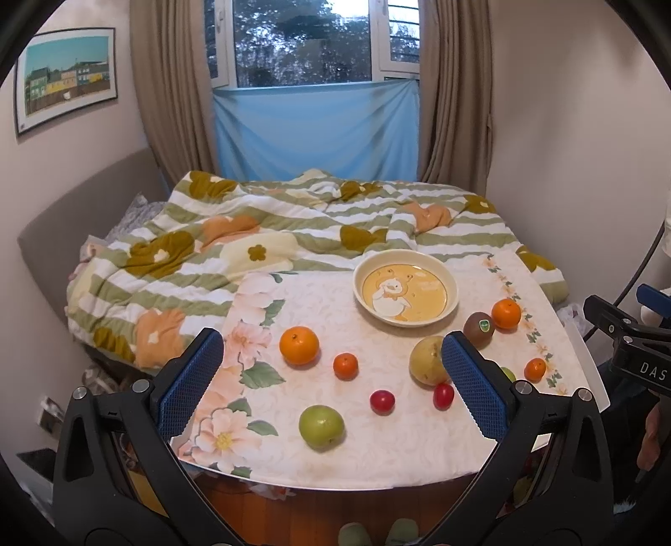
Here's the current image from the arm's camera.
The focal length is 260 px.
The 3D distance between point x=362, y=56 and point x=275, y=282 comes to 147cm.
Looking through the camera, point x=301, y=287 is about 51cm away.
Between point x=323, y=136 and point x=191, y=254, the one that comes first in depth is point x=191, y=254.
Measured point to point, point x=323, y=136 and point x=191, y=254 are 107cm apart.
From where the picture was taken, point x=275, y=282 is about 52cm away.
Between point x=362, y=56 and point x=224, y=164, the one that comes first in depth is point x=362, y=56.
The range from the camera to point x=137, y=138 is 116cm.
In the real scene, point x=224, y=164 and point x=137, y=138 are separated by 66cm, point to point.
